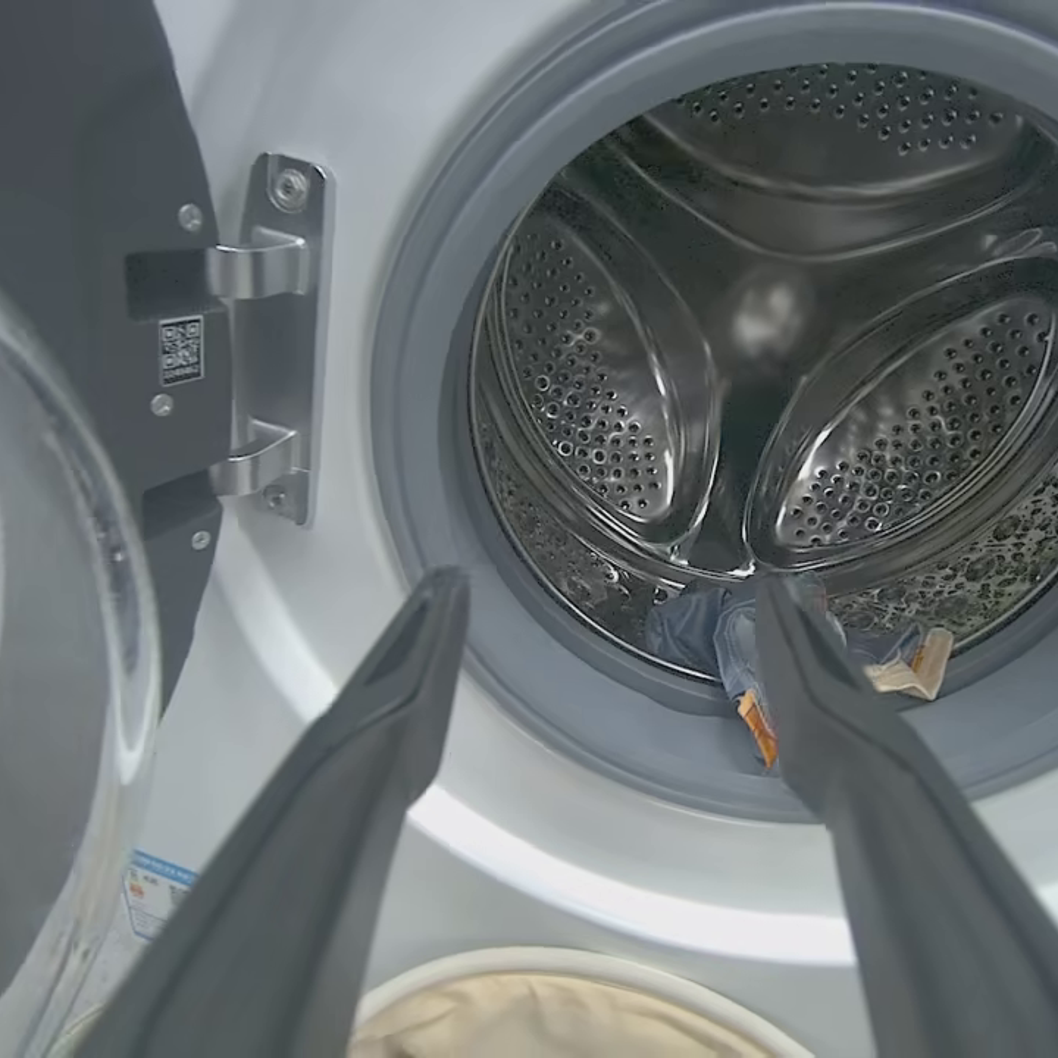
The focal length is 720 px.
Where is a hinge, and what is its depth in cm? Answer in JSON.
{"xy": [268, 274], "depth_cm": 24.5}
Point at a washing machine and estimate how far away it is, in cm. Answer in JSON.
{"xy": [1007, 313], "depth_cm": 52.4}
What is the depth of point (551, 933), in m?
0.383
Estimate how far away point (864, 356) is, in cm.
56.1
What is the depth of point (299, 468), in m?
0.301
